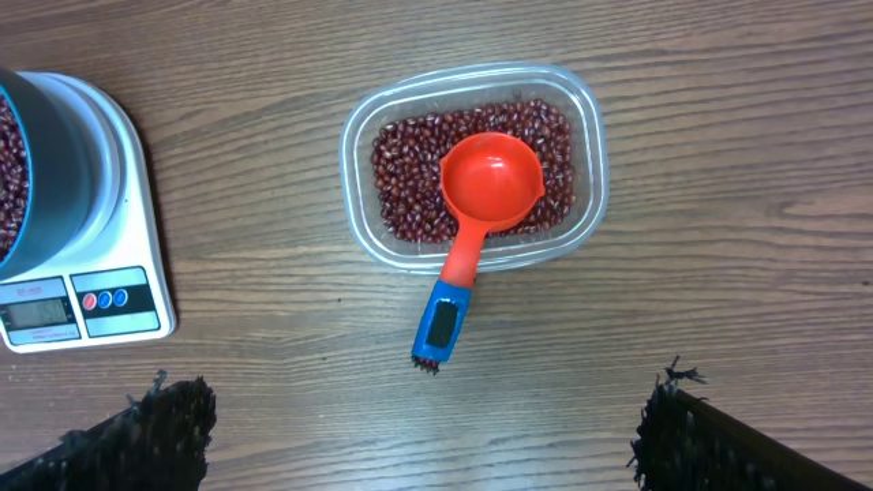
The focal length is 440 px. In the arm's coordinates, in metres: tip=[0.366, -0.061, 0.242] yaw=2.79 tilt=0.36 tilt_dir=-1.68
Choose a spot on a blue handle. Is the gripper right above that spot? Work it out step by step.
Blue handle: pixel (450, 298)
Spot straight below the gripper: (460, 280)
Gap right in the picture: about -0.005 m
Gap up in the picture: about -0.009 m
Picture right, in the arm's axes = (cos(yaw), sin(yaw)) = (cos(2.79), sin(2.79)) = (-0.939, 0.344)
Picture up, in the arm's axes = (-sin(yaw), cos(yaw)) = (-0.344, -0.939)
Move = gap right * picture right + gap up * picture up = -0.005 * (-0.939, 0.344) + (-0.009) * (-0.344, -0.939) = (0.008, 0.007) m
Target = tip + move = (0.366, -0.061) + (0.008, 0.007) = (0.374, -0.054) m
Distance to move = sqrt(0.008^2 + 0.007^2) = 0.011 m
Lined up (within 0.02 m)? 0.011 < 0.02, so yes
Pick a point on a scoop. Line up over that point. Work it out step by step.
Scoop: pixel (489, 165)
Spot straight below the gripper: (460, 280)
Gap right in the picture: about 0.017 m
Gap up in the picture: about 0.070 m
Picture right, in the arm's axes = (cos(yaw), sin(yaw)) = (cos(2.79), sin(2.79)) = (-0.939, 0.344)
Picture up, in the arm's axes = (-sin(yaw), cos(yaw)) = (-0.344, -0.939)
Move = gap right * picture right + gap up * picture up = 0.017 * (-0.939, 0.344) + 0.070 * (-0.344, -0.939) = (-0.040, -0.060) m
Target = tip + move = (0.366, -0.061) + (-0.040, -0.060) = (0.326, -0.121) m
Distance to move = sqrt((-0.040)^2 + (-0.060)^2) = 0.072 m
Lined up before the move (within 0.02 m)? 0.072 >= 0.02, so no
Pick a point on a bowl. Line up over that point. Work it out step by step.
Bowl: pixel (465, 87)
Spot straight below the gripper: (460, 280)
Gap right in the picture: about 0.001 m
Gap up in the picture: about 0.116 m
Picture right, in the arm's axes = (cos(yaw), sin(yaw)) = (cos(2.79), sin(2.79)) = (-0.939, 0.344)
Picture up, in the arm's axes = (-sin(yaw), cos(yaw)) = (-0.344, -0.939)
Move = gap right * picture right + gap up * picture up = 0.001 * (-0.939, 0.344) + 0.116 * (-0.344, -0.939) = (-0.041, -0.109) m
Target = tip + move = (0.366, -0.061) + (-0.041, -0.109) = (0.325, -0.170) m
Distance to move = sqrt((-0.041)^2 + (-0.109)^2) = 0.116 m
Lined up before the move (within 0.02 m)? 0.116 >= 0.02, so no
